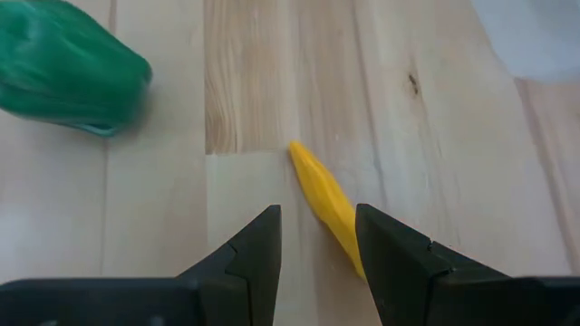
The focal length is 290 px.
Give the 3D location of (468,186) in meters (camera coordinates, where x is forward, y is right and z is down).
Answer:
(0.135, 0.082, 0.010)

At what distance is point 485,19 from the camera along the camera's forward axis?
0.154 metres

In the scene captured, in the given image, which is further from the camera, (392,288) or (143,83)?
(143,83)

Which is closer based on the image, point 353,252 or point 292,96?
point 353,252

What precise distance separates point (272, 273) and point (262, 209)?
0.048m

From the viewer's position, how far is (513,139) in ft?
0.460

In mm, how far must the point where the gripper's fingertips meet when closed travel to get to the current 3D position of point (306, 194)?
21

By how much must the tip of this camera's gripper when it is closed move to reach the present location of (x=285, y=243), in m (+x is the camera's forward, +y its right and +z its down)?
(0.017, -0.013, 0.015)

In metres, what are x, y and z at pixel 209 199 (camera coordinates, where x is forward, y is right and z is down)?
(0.129, -0.036, 0.015)

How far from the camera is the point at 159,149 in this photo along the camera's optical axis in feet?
0.436

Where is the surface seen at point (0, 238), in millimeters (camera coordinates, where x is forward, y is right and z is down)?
(122, -121, 31)

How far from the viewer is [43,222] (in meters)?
0.124

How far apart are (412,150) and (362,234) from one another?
6.0 centimetres

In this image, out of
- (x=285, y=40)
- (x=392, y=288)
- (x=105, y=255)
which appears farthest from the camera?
(x=285, y=40)

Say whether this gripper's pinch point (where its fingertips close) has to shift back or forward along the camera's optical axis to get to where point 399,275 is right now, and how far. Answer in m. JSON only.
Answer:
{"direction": "back", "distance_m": 0.037}

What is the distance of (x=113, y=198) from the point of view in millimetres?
127

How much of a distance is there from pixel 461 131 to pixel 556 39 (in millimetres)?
76

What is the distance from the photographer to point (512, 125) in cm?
14.2

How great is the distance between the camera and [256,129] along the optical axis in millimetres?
137

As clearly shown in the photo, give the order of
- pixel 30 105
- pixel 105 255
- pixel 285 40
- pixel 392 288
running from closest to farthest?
pixel 392 288 < pixel 30 105 < pixel 105 255 < pixel 285 40

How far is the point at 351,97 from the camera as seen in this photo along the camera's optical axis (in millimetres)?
142

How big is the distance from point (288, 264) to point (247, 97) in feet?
0.258

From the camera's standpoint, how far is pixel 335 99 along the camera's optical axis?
0.465 feet

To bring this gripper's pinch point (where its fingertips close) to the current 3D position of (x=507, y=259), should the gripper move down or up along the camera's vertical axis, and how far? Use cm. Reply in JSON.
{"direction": "down", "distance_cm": 2.3}

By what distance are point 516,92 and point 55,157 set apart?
8.70 inches

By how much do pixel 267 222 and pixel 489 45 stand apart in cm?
14.9

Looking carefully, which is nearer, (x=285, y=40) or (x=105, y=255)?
(x=105, y=255)
